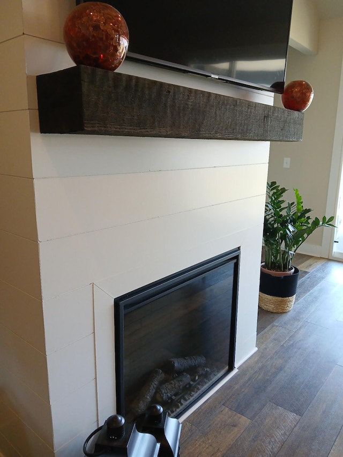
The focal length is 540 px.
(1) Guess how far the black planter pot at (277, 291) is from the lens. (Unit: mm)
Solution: 4286 millimetres
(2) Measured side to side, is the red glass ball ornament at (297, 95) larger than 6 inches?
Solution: Yes
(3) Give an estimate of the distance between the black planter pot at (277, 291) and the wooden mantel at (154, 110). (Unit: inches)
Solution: 100.0 inches
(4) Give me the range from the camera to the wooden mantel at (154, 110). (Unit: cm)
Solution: 212.7 centimetres
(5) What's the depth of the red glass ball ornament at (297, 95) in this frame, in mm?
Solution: 2953 millimetres
